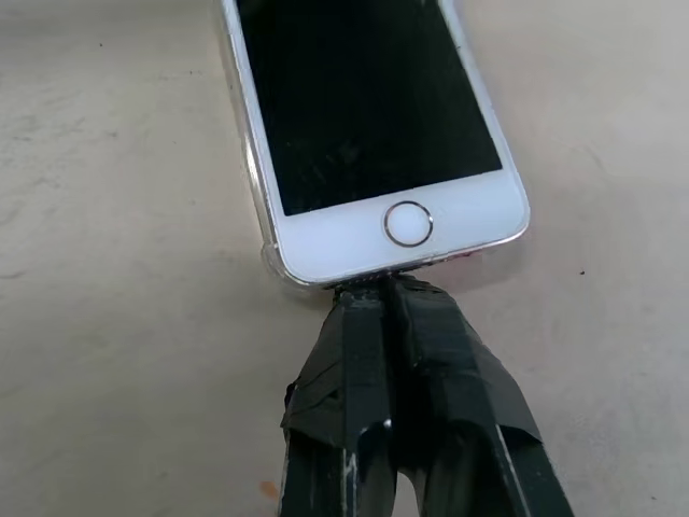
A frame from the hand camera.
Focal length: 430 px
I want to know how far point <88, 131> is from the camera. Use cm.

around 10.8 centimeters

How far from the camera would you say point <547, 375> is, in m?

around 0.105 meters

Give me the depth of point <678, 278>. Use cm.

around 11.5 centimeters

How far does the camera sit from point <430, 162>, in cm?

around 10.3 centimeters

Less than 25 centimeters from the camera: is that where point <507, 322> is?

yes

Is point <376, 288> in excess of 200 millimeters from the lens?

no

